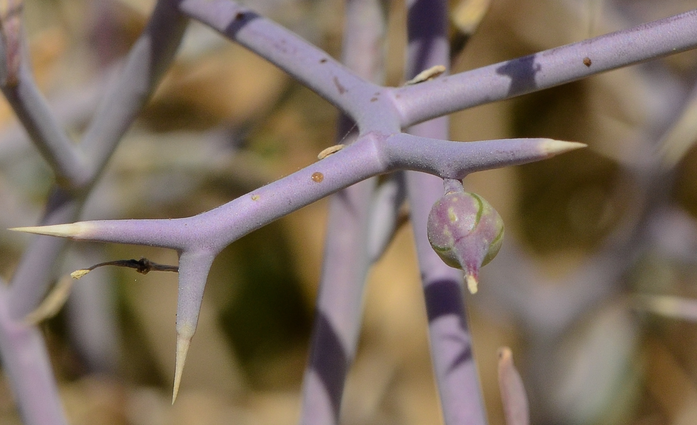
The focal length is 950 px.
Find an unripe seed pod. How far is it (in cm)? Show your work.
Location: (465, 231)
Endpoints: (448, 179), (476, 290)
Apparent span = √((476 − 448)² + (290 − 179)²) = 114 px
Real span ≈ 1.0 cm
Depth = focal length × real span ÷ apparent span = 950 × 1.0 ÷ 114 = 8.3 cm
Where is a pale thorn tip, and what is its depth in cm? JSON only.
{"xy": [57, 230], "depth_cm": 9.0}
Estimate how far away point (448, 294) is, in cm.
12.5
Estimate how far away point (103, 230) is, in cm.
9.0
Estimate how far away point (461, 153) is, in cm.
8.8
